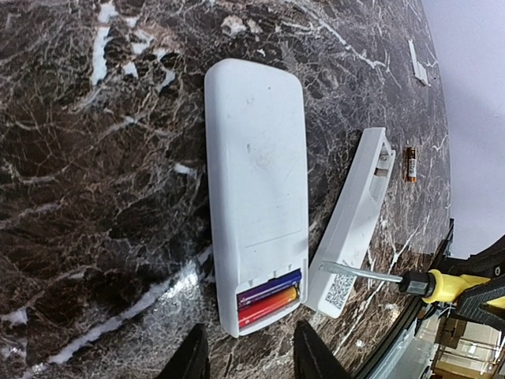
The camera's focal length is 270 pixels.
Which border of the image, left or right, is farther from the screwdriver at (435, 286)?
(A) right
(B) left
B
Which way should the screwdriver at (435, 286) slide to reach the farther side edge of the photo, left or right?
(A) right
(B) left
B
